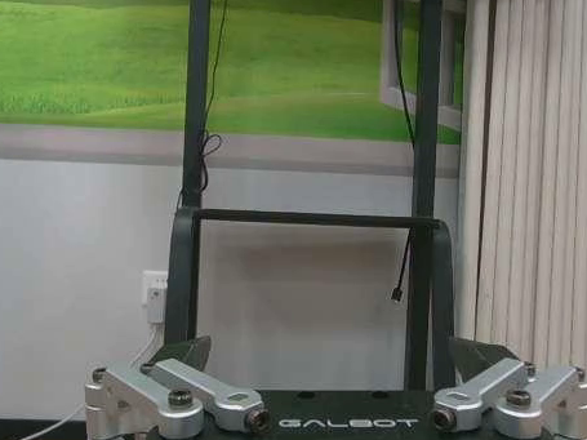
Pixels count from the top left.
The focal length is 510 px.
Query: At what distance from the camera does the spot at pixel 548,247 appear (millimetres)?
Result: Approx. 1113 mm
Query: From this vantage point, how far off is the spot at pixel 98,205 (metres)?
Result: Approx. 1.22 m
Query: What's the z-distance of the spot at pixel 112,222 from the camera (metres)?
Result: Approx. 1.22 m
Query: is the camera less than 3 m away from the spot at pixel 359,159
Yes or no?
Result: Yes
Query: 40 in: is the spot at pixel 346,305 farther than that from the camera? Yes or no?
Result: Yes
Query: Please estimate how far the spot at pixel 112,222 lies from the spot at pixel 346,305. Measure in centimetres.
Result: Approx. 60 cm
